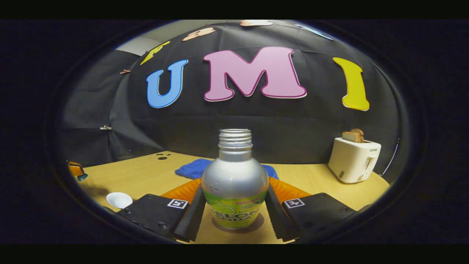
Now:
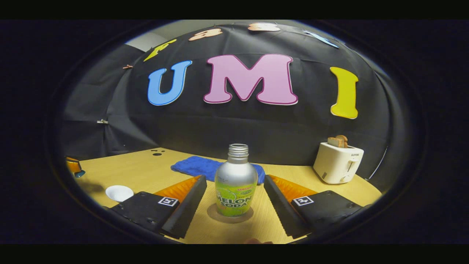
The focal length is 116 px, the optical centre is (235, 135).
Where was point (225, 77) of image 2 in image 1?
[225, 73]
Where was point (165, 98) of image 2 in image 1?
[165, 100]
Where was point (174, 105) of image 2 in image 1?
[175, 106]
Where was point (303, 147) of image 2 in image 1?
[317, 144]
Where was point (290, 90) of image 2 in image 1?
[297, 82]
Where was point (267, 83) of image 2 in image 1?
[271, 76]
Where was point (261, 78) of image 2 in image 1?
[264, 71]
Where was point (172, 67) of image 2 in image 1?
[168, 68]
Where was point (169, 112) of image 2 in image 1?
[170, 113]
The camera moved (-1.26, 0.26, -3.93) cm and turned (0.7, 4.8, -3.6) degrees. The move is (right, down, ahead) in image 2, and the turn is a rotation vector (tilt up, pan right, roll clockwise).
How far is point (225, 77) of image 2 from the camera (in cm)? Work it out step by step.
Same point in image 1: (225, 73)
Lens distortion: too large to triangulate
Depth ≈ 41.8 cm
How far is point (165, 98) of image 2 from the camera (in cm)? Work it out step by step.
Same point in image 1: (165, 100)
Lens distortion: too large to triangulate
Depth ≈ 47.7 cm
